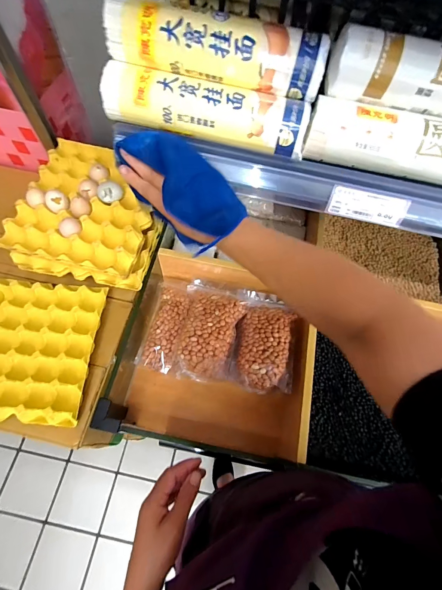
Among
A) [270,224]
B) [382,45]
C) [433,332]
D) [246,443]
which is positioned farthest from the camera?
[270,224]

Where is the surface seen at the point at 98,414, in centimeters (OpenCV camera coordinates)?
(-19.6, 19.2, 47.6)

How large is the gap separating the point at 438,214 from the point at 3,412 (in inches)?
30.52

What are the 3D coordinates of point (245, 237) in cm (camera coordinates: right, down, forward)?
(2.8, -6.5, 33.4)

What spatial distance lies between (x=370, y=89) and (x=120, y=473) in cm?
141.1

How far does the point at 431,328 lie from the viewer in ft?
0.747

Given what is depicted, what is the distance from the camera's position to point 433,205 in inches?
14.83

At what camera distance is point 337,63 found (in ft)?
1.030

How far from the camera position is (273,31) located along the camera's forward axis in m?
0.314

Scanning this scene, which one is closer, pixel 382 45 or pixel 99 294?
pixel 382 45

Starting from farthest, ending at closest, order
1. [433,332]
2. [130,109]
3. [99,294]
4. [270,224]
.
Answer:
[270,224]
[99,294]
[130,109]
[433,332]

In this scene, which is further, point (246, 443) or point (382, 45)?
point (246, 443)

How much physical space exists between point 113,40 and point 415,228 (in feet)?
1.420

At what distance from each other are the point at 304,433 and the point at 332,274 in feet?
1.094

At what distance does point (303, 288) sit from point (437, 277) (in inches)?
25.51

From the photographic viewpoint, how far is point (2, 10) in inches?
21.29

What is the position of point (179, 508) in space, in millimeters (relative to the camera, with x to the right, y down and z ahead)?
(-47, 244, 339)

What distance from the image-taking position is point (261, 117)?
1.101ft

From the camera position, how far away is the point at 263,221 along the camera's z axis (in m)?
0.807

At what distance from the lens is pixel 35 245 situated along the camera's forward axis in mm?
603

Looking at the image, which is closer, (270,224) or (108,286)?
(108,286)

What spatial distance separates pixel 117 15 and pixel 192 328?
17.27 inches

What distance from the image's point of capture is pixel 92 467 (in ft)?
3.989
